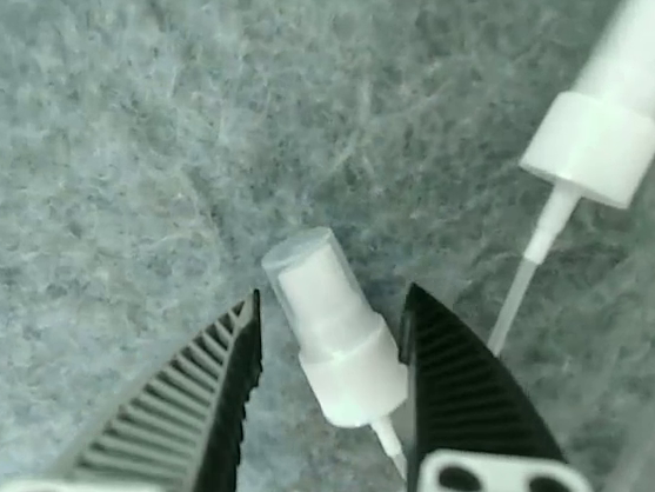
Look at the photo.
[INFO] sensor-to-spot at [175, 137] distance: 0.112 m.
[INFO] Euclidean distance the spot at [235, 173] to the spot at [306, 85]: 0.024 m.
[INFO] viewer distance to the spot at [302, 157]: 0.114 m.
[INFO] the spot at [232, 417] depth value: 0.099 m.
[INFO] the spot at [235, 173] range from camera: 0.114 m.
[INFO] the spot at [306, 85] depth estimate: 0.110 m.
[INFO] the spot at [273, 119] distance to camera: 0.111 m.
